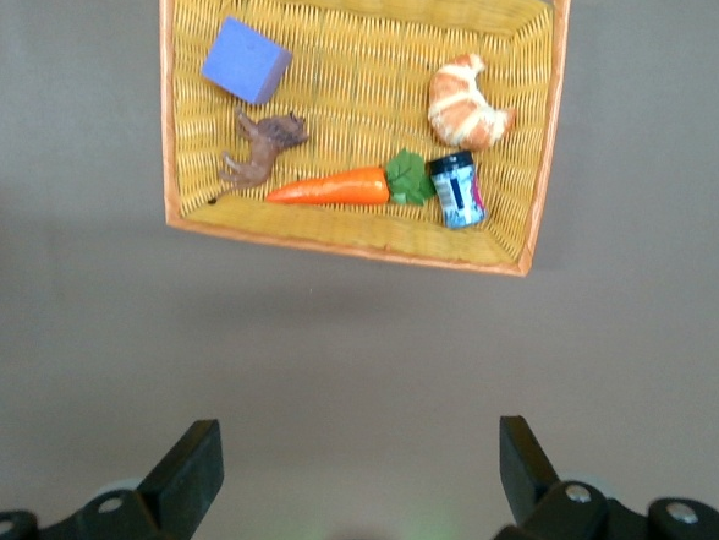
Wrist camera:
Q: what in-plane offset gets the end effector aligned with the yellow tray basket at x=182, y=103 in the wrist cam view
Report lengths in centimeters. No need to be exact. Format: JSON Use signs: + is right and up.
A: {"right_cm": -20, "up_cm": 17}
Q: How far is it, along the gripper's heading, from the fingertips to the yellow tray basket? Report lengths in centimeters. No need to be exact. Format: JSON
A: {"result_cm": 34}
